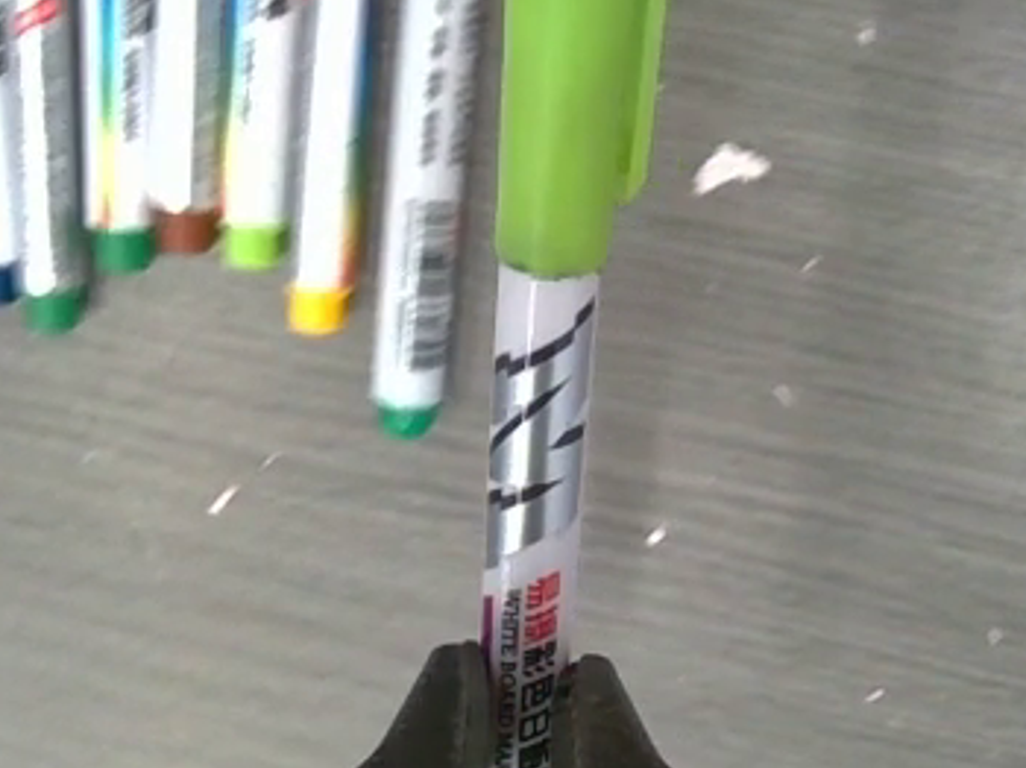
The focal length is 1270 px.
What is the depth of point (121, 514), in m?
0.24
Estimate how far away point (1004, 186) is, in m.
0.19
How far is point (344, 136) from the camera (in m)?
0.19
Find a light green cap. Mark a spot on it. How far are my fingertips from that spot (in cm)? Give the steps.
Where the fingertips would meet: pixel (519, 680), depth ≈ 14.9 cm
Light green cap: pixel (590, 174), depth ≈ 11.4 cm
Ahead = object depth − fingertip depth = 11.4 − 14.9 = -3.5 cm
Right of the fingertips ≈ 0.7 cm
Down from the fingertips ≈ -5.0 cm
Straight-line distance = √(ahead² + right² + down²) = √((-3.5)² + 0.7² + (-5.0)²) = 6.1 cm
